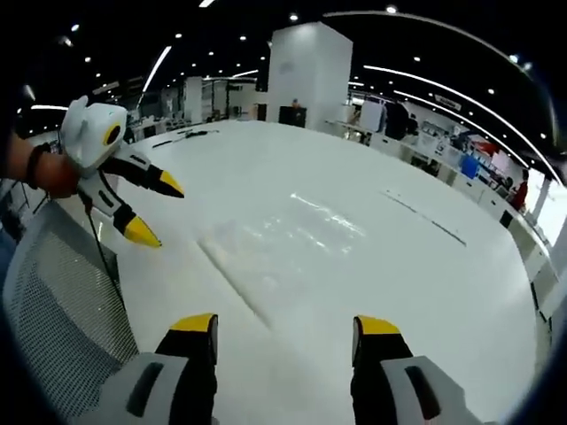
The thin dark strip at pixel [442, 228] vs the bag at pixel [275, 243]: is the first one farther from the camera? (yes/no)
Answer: Yes
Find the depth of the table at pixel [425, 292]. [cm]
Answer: I'd estimate 20 centimetres.
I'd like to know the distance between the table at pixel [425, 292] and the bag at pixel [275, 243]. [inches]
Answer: That's roughly 9 inches.
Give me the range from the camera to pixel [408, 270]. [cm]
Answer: It's 24 centimetres away.
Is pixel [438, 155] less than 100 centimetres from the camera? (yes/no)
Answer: No
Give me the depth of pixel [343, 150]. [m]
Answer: Estimated at 0.76 metres.
